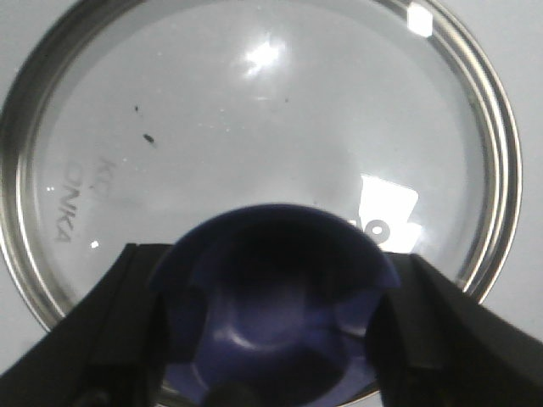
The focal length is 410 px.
- Pixel (455, 275) — depth in millimetres? Just the number.
= 166
- pixel (341, 326) or pixel (158, 209) nearer to camera
= pixel (341, 326)
- Is pixel (342, 142) located more distant from the camera compared to pixel (184, 261)? Reply YES or NO.
= YES
- How much distance separates the camera from pixel (176, 192) in millimetres? Just the number.
= 148
- How far into the scene is pixel (415, 133), counting from the camera in millimetres? Just the number.
= 146
